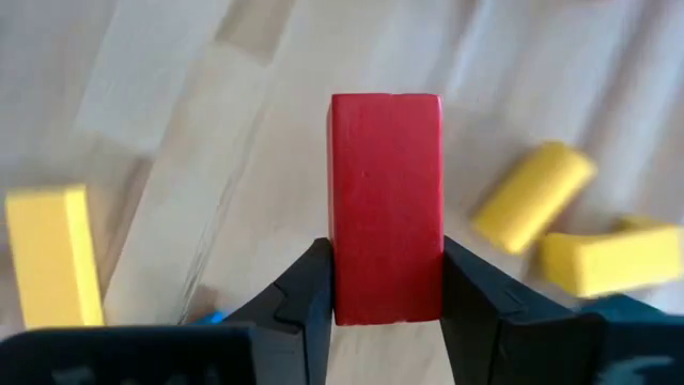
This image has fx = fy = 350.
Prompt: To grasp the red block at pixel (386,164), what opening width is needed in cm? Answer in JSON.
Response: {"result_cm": 3.0}

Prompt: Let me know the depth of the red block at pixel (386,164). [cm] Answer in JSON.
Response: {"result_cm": 9.0}

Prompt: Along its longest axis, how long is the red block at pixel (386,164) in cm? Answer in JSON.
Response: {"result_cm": 5.9}

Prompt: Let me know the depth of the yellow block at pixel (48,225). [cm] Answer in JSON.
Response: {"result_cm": 16.9}

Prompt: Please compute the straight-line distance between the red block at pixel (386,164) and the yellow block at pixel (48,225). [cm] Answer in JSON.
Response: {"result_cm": 17.9}

